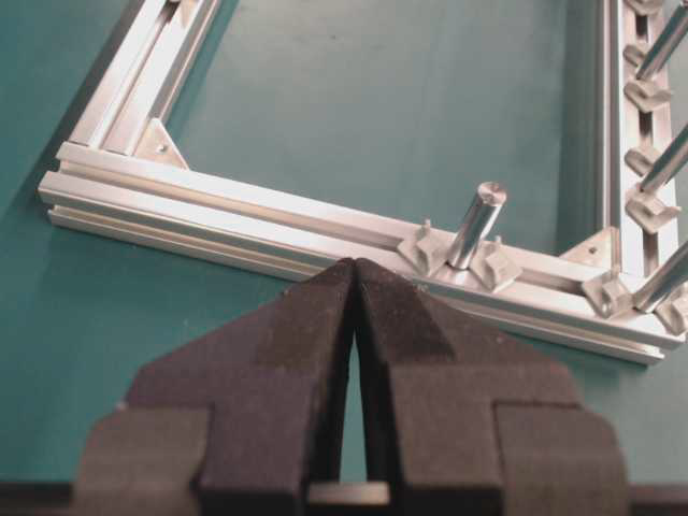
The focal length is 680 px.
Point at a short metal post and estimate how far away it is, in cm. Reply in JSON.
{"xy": [490, 196], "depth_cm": 27.7}
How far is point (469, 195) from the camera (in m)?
0.377
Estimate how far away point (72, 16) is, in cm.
41.4
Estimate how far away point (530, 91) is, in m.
0.426
